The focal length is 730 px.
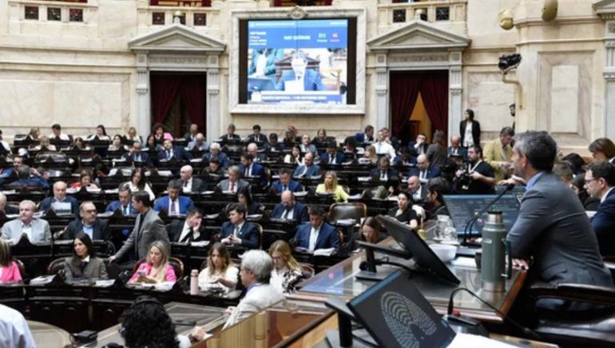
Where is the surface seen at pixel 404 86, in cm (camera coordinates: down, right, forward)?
(-229, 253, 1909)

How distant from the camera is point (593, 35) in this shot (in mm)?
13695

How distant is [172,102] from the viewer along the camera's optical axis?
67.0 ft

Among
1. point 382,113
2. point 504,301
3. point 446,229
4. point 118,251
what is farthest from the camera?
point 382,113

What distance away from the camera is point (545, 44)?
1390cm

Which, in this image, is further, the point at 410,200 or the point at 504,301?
the point at 410,200

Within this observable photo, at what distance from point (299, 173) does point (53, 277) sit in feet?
24.0

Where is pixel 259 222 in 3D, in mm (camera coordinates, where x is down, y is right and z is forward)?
(647, -642, 9742)

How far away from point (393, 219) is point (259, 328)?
3.20ft

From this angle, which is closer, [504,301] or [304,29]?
[504,301]

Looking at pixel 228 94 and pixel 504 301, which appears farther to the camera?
pixel 228 94

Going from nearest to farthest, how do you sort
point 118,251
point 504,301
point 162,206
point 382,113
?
point 504,301, point 118,251, point 162,206, point 382,113

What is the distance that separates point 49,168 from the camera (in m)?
14.7

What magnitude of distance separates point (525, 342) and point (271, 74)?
1700 cm

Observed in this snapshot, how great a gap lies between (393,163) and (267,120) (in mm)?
5897

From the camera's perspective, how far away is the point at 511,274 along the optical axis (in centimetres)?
333

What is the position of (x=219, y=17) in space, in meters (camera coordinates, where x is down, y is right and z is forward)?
(-4.22, -2.38, 19.78)

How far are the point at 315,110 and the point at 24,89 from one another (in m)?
7.67

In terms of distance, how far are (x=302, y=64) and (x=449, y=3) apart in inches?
157

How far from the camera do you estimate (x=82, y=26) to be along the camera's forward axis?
64.4 feet

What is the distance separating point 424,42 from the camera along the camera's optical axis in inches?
717

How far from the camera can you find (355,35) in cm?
1878

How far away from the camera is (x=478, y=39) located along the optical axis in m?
17.9
